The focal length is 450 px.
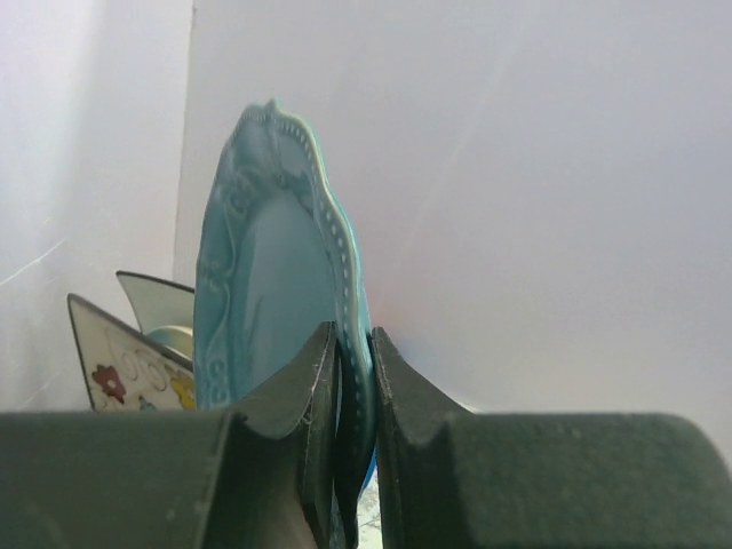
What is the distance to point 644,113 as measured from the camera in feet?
1.789

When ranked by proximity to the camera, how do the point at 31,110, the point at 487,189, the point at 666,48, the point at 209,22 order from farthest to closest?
the point at 487,189 → the point at 209,22 → the point at 666,48 → the point at 31,110

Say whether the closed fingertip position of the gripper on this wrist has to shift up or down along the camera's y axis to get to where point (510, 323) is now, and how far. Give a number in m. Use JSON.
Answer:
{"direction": "down", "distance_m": 0.059}

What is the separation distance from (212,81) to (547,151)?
18.46 inches

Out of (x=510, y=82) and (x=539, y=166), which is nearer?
(x=510, y=82)

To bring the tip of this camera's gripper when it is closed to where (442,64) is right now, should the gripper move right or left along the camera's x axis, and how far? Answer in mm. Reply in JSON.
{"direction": "right", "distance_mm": 108}

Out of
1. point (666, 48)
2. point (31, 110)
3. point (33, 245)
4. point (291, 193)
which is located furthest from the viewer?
point (666, 48)

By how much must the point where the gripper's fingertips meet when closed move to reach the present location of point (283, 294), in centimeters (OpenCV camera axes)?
(-3.0, -1.1, 4.0)

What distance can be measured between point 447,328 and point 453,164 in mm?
312

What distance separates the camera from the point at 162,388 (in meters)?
0.344

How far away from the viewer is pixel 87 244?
1.727 ft

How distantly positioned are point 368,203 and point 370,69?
0.638 ft

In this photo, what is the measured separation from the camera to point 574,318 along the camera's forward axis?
753mm

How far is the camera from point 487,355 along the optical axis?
83.5 cm

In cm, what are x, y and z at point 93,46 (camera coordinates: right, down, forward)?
(-24.9, -21.9, 41.8)

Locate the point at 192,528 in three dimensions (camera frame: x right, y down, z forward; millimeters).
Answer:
(-11, 17, 30)

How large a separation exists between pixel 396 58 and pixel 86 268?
46.3 centimetres

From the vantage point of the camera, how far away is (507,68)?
0.545 m

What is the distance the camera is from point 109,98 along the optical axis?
47.0 centimetres

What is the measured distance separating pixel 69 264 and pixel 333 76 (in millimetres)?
397

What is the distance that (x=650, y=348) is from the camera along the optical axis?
2.498 feet

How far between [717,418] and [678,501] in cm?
106.4

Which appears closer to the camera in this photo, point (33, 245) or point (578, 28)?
point (33, 245)

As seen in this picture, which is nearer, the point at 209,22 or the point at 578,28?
the point at 578,28

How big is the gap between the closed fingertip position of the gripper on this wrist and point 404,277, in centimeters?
62.2

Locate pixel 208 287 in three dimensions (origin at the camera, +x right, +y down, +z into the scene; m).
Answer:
(-0.072, 0.004, 0.216)

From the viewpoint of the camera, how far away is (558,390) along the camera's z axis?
0.857 m
